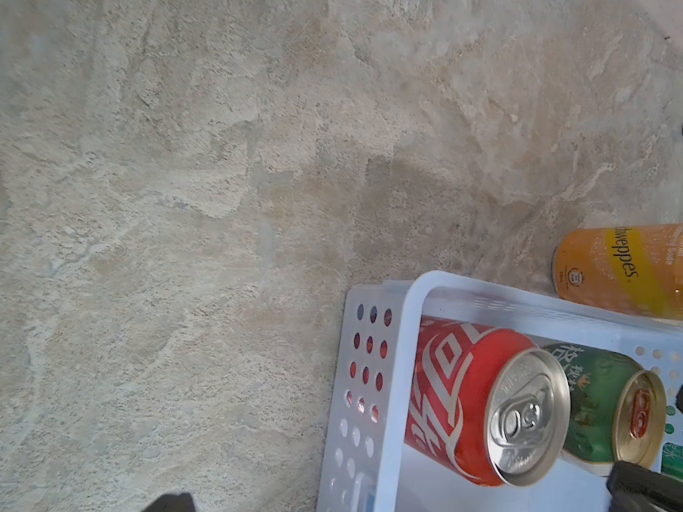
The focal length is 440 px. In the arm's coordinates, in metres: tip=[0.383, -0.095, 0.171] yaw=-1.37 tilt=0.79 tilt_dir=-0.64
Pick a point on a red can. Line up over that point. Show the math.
Red can: pixel (489, 406)
Going straight down, the gripper lands at: (213, 374)
Offset right in the image ≈ 0.071 m
Offset up in the image ≈ -0.001 m
Image right, in the arm's axes = (cos(yaw), sin(yaw)) = (cos(-1.37), sin(-1.37)) = (0.199, -0.980)
Image up, in the arm's axes = (-sin(yaw), cos(yaw)) = (0.980, 0.199)
Move = offset right · image right + offset up · image up = 0.071 · (0.199, -0.980) + (-0.001) · (0.980, 0.199) = (0.013, -0.070) m
Target = tip + move = (0.383, -0.095) + (0.013, -0.070) = (0.396, -0.165) m
Distance to move = √(0.013² + (-0.070)²) = 0.071 m
Lined up before the move (within 0.02 m)? 0.071 ≥ 0.02, so no
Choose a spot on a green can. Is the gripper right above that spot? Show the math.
Green can: pixel (617, 394)
Going straight down, the gripper lands at: (213, 374)
Offset right in the image ≈ 0.166 m
Offset up in the image ≈ -0.012 m
Image right, in the arm's axes = (cos(yaw), sin(yaw)) = (cos(-1.37), sin(-1.37)) = (0.199, -0.980)
Image up, in the arm's axes = (-sin(yaw), cos(yaw)) = (0.980, 0.199)
Move = offset right · image right + offset up · image up = 0.166 · (0.199, -0.980) + (-0.012) · (0.980, 0.199) = (0.021, -0.165) m
Target = tip + move = (0.383, -0.095) + (0.021, -0.165) = (0.404, -0.260) m
Distance to move = √(0.021² + (-0.165)²) = 0.166 m
Lined up (within 0.02 m)? 0.166 ≥ 0.02, so no
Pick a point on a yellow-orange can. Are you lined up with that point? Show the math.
Yellow-orange can: pixel (648, 270)
Going straight down, the gripper lands at: (213, 374)
Offset right in the image ≈ 0.260 m
Offset up in the image ≈ 0.047 m
Image right, in the arm's axes = (cos(yaw), sin(yaw)) = (cos(-1.37), sin(-1.37)) = (0.199, -0.980)
Image up, in the arm's axes = (-sin(yaw), cos(yaw)) = (0.980, 0.199)
Move = offset right · image right + offset up · image up = 0.260 · (0.199, -0.980) + 0.047 · (0.980, 0.199) = (0.098, -0.245) m
Target = tip + move = (0.383, -0.095) + (0.098, -0.245) = (0.481, -0.340) m
Distance to move = √(0.098² + (-0.245)²) = 0.264 m
Lined up (within 0.02 m)? 0.264 ≥ 0.02, so no
